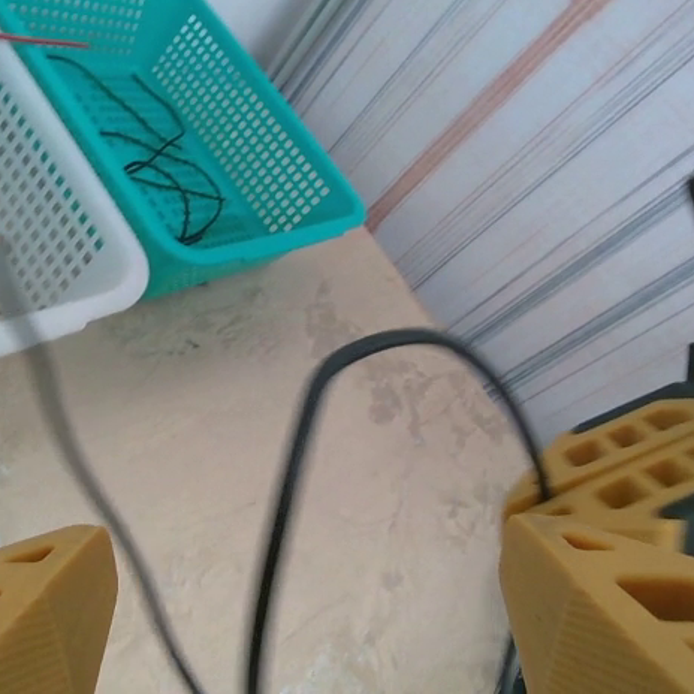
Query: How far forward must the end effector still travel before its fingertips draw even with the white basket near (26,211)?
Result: Along the tool axis, the white basket near (26,211) sits beyond the tool tip by 12.6 in.
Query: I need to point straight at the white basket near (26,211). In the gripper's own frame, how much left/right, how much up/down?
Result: The in-plane displacement from the gripper axis to the white basket near (26,211) amounts to 7.4 in to the left and 1.1 in down.
